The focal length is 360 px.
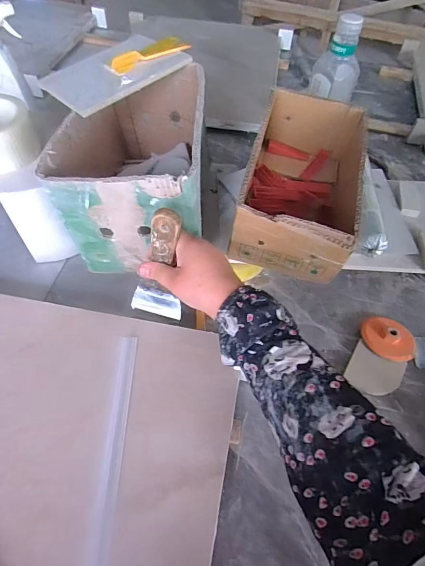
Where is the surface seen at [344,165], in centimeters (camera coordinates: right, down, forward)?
(22.0, -19.6, 60.0)

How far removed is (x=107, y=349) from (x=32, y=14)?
106.1cm

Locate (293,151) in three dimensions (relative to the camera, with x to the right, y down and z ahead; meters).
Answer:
(0.138, -0.224, 0.611)

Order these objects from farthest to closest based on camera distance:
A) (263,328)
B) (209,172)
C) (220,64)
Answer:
(220,64)
(209,172)
(263,328)

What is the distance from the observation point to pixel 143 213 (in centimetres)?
42.2

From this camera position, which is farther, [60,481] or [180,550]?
[60,481]

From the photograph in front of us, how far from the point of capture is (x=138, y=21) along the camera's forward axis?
106.8 centimetres

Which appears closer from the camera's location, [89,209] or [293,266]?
[89,209]

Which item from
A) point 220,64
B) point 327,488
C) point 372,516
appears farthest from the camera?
point 220,64

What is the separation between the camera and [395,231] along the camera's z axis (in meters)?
0.56

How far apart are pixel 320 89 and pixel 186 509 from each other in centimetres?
70.5

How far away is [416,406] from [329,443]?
0.26 meters

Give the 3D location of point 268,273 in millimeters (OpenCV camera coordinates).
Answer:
(94, -16, 598)

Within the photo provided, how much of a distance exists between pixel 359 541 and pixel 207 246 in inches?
11.24

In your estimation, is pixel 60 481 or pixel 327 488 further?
pixel 60 481

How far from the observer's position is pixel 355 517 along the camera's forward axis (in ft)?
0.87

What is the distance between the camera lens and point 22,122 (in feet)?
1.60

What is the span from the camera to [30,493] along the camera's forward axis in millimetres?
397

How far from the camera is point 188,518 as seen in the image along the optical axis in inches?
14.66

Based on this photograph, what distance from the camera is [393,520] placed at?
0.801 feet

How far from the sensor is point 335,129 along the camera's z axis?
567 millimetres

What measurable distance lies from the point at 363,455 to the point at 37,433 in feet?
1.18

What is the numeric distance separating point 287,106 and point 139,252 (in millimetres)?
327
